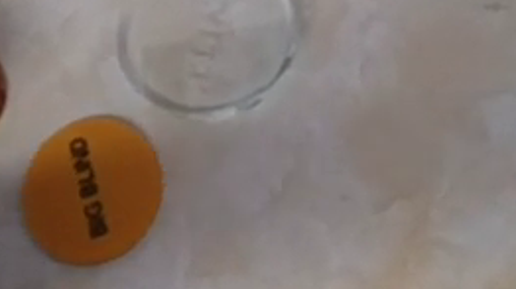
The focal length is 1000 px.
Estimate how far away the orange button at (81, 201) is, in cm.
33.6
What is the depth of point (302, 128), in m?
0.319
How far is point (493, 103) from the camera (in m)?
0.305
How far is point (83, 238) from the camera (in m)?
0.321
